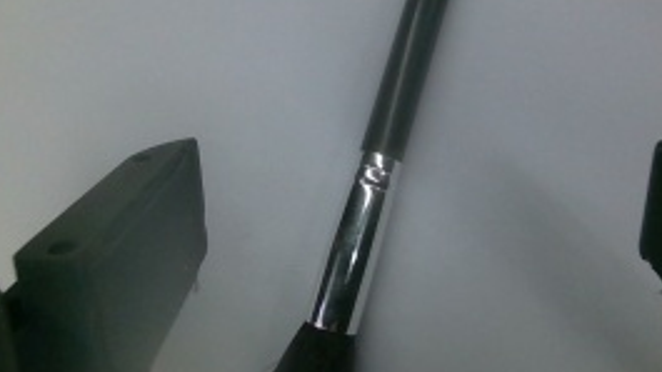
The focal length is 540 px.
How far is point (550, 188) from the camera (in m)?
0.14
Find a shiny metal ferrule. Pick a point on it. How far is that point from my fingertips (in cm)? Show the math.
Where the fingertips would meet: at (417, 162), depth ≈ 11.2 cm
Shiny metal ferrule: at (335, 315), depth ≈ 13.5 cm
Forward = object depth - fingertip depth = 13.5 - 11.2 = 2.3 cm
Right of the fingertips ≈ -1.8 cm
Down from the fingertips ≈ 3.9 cm
Straight-line distance = √(forward² + right² + down²) = √(2.3² + (-1.8)² + 3.9²) = 4.9 cm
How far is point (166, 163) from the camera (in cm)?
8.5
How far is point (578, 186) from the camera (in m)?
0.14
